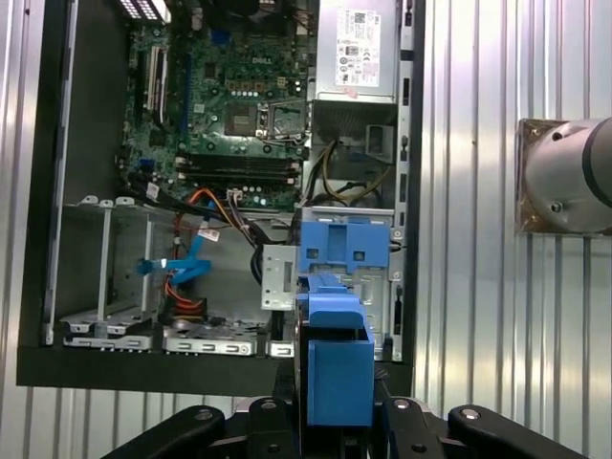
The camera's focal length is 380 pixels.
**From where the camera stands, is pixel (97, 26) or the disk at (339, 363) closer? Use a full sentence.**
For pixel (97, 26) versus the disk at (339, 363), closer to the camera is the disk at (339, 363).

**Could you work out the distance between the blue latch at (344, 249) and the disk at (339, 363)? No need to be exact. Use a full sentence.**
The distance separating the blue latch at (344, 249) and the disk at (339, 363) is roughly 237 mm.

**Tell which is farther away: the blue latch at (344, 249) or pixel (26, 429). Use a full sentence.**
From the camera's viewpoint, the farther of the blue latch at (344, 249) and pixel (26, 429) is pixel (26, 429).

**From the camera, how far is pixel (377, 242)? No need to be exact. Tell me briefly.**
The z-distance from the camera to pixel (377, 242) is 348 mm.

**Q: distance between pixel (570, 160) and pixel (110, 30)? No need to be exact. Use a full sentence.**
In the real scene, pixel (570, 160) and pixel (110, 30) are separated by 573 mm, point to point.

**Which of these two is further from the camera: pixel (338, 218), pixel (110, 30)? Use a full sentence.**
Of pixel (338, 218) and pixel (110, 30), the more remote from the camera is pixel (110, 30).

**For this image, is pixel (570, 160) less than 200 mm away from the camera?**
no

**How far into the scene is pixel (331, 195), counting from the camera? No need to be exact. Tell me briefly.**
The range from the camera to pixel (331, 195) is 476 mm.

